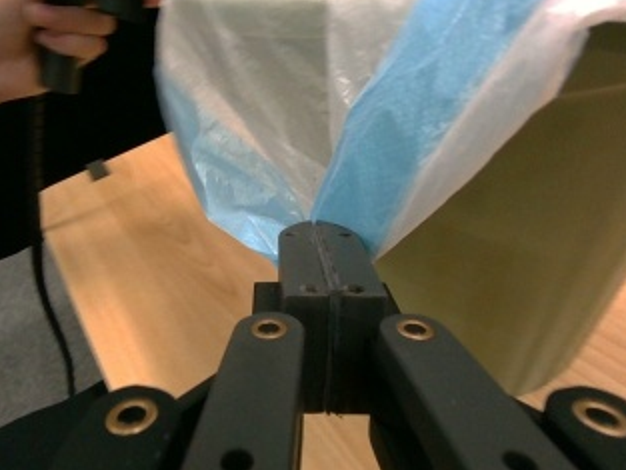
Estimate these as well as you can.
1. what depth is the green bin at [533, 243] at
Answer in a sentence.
I'd estimate 15.3 centimetres.
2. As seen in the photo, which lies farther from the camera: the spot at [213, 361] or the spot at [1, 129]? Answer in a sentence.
That would be the spot at [1, 129].
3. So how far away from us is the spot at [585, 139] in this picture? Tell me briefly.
12.6 centimetres from the camera.
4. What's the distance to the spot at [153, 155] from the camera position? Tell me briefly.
About 49.4 centimetres.
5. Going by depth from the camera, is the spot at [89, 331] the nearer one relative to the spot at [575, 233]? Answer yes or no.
no
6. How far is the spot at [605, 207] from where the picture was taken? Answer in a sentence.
I'd estimate 14.3 centimetres.
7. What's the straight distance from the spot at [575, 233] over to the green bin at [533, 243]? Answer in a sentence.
I get 1.3 centimetres.
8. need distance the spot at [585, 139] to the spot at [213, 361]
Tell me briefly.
Somewhere around 21.9 centimetres.
